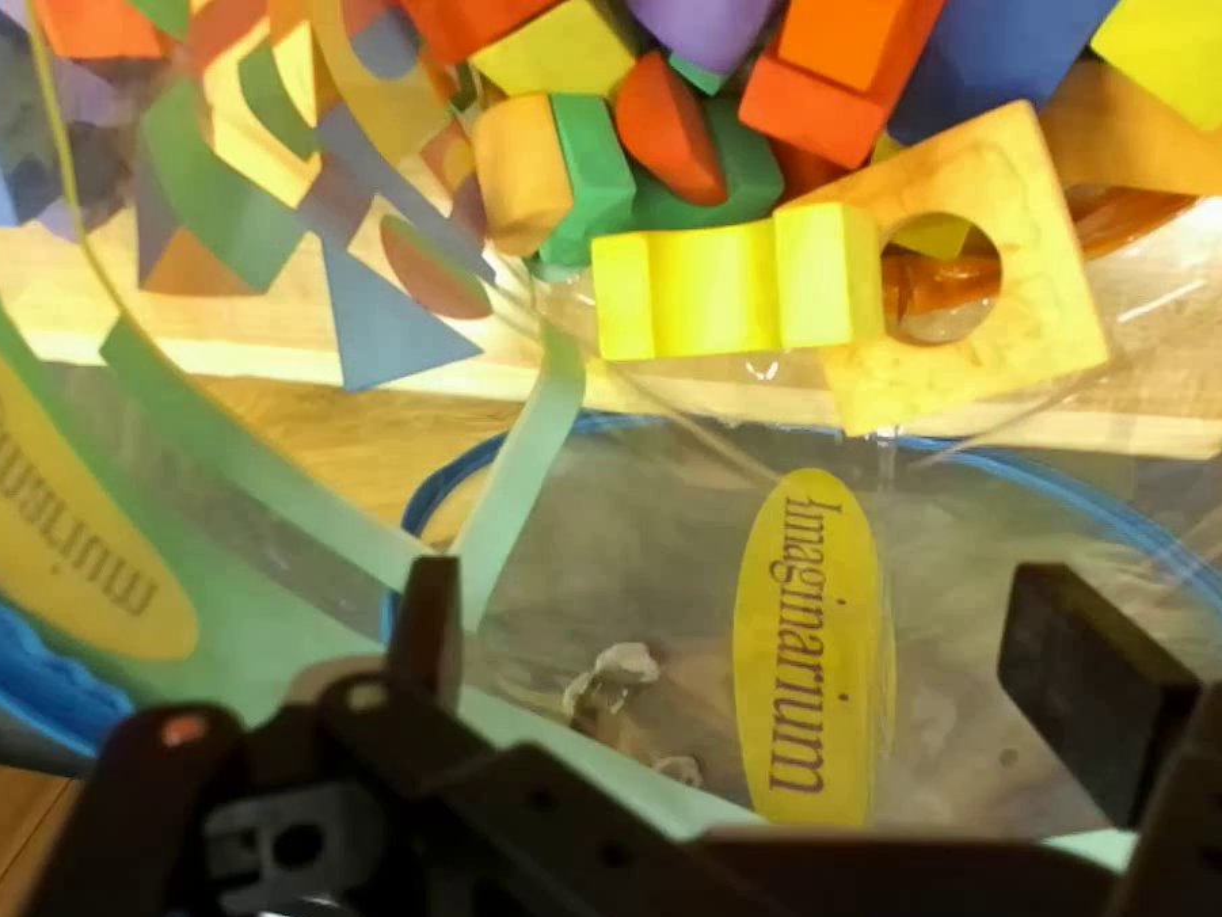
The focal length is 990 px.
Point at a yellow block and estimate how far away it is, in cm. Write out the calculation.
Location: (722, 290)
Edges: (596, 295), (879, 270)
Size in pixels = √((879 − 596)² + (295 − 270)²) = 284 px
True size ≈ 8.1 cm
Distance = focal length × true size ÷ size in pixels = 990 × 8.1 ÷ 284 = 28.2 cm
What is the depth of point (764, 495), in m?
0.39
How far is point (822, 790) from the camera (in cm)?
27.9
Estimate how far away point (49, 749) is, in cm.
245.3
